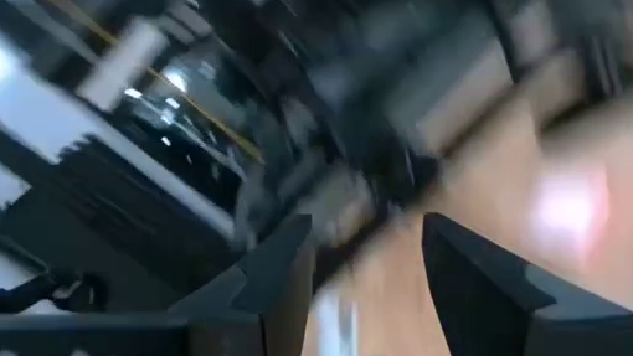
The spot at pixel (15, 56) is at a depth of 318.6 cm.
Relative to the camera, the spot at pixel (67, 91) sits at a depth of 334.9 cm.
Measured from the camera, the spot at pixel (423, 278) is 51.7 cm away.
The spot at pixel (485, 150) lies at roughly 59.3 cm from the camera.
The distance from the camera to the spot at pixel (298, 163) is 110.1 cm.
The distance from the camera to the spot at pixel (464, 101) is 73.0 cm.
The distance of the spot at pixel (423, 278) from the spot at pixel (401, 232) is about 11.6 cm.
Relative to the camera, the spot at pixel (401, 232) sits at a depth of 62.4 cm.
